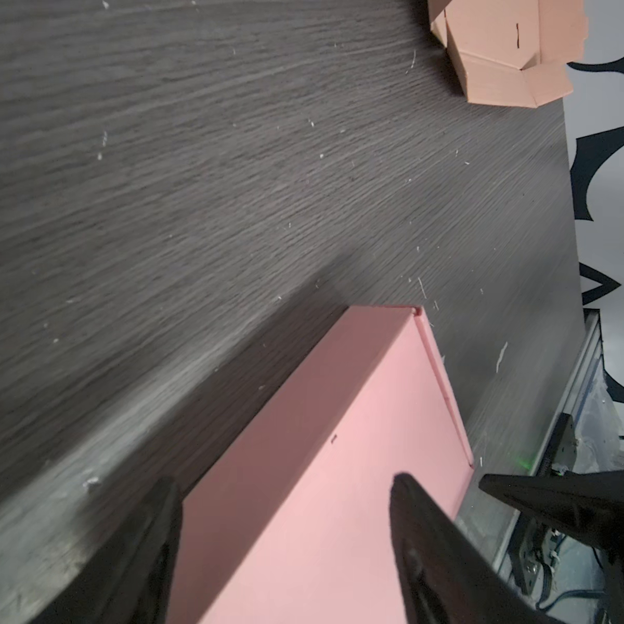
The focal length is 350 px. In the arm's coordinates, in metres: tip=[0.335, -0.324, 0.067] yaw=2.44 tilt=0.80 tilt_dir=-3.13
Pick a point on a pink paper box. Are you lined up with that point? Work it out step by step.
Pink paper box: pixel (285, 538)
Spot straight below the gripper: (195, 441)
Offset right in the picture ~ 0.010 m
Offset up in the picture ~ -0.018 m
Picture right, in the arm's axes = (cos(yaw), sin(yaw)) = (cos(2.44), sin(2.44)) = (-0.764, 0.645)
Picture up, in the arm's axes = (-sin(yaw), cos(yaw)) = (-0.645, -0.764)
Move = offset right * picture right + offset up * picture up = 0.010 * (-0.764, 0.645) + (-0.018) * (-0.645, -0.764) = (0.004, 0.020) m
Target = tip + move = (0.335, -0.324) + (0.004, 0.020) = (0.339, -0.304) m
Length of the move = sqrt(0.004**2 + 0.020**2) = 0.02040 m
Lined up (within 0.02 m)? 0.02040 >= 0.02, so no
